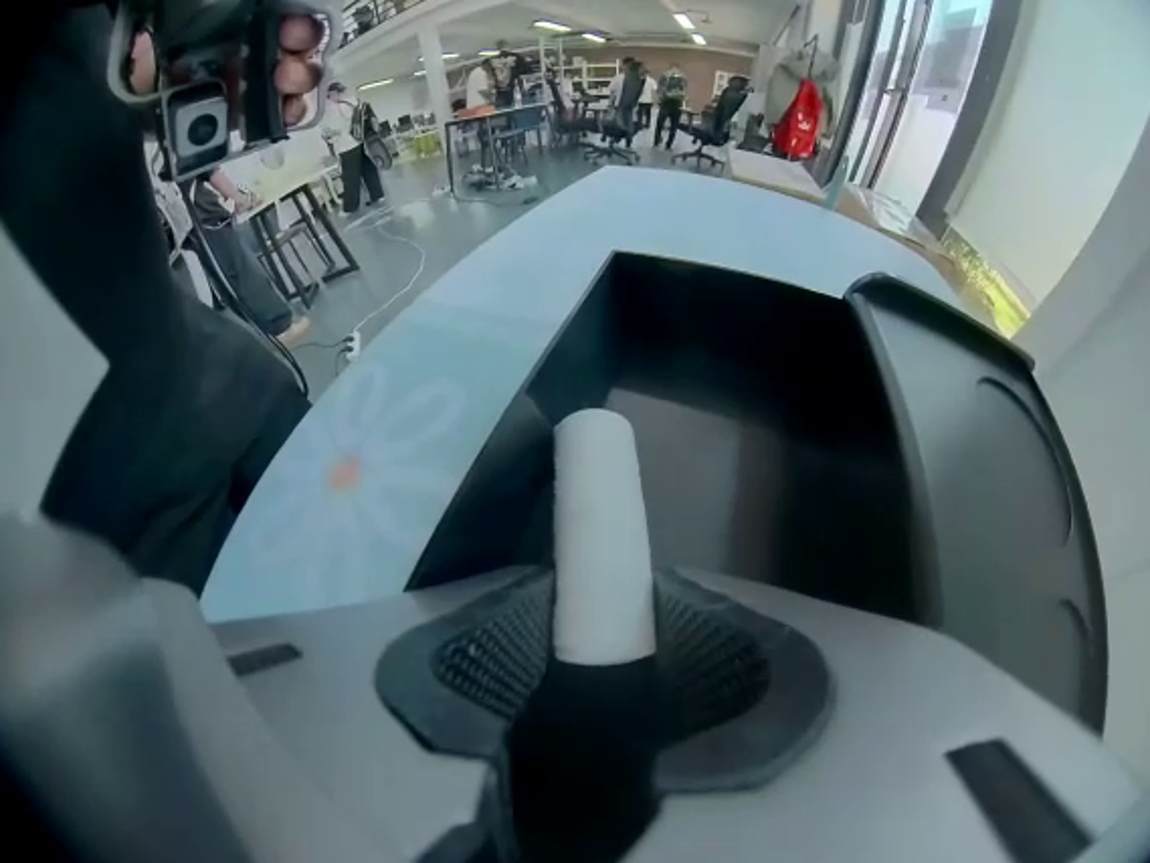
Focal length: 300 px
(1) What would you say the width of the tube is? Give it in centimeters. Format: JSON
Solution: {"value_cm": 3.4}
